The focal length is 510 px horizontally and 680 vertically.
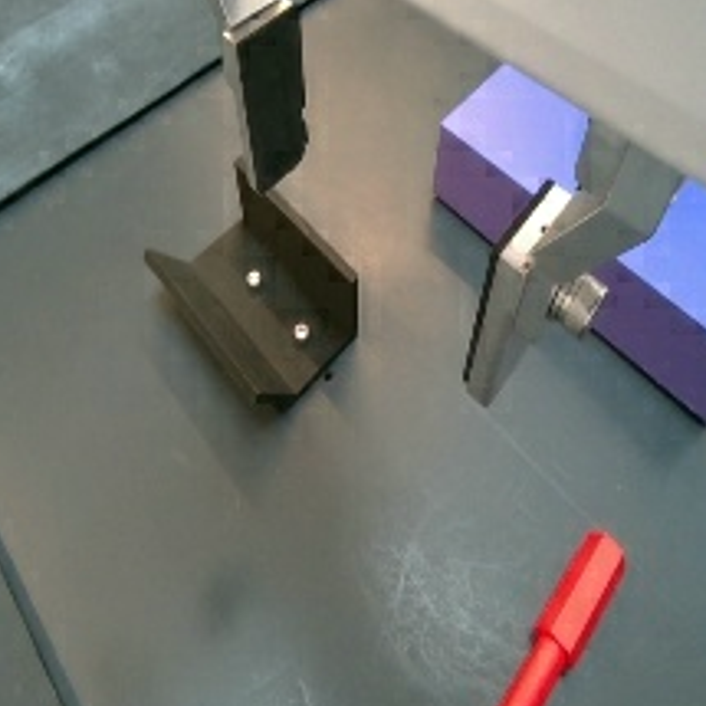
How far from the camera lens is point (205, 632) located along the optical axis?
10.75 inches

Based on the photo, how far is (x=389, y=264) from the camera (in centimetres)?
38.7

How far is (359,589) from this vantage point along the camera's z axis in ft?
0.932

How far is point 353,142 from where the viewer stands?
1.466 ft

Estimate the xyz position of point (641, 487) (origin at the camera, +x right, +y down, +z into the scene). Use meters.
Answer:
(0.176, 0.062, 0.312)

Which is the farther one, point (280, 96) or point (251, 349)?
point (251, 349)

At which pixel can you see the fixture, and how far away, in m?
[267, 303], 0.361 m

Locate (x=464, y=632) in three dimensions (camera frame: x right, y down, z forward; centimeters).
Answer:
(6.0, 11.3, 27.5)

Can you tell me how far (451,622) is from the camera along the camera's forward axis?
0.910ft

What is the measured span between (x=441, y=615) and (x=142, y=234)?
301 millimetres

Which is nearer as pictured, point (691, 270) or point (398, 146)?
point (691, 270)

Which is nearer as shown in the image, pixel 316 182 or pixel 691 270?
pixel 691 270

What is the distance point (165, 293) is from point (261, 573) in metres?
0.174

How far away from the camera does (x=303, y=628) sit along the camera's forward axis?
275mm

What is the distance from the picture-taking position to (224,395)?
33.7cm

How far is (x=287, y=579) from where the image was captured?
28.6cm

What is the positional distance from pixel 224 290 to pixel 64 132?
7.57 inches

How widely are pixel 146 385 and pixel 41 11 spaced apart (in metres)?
0.268
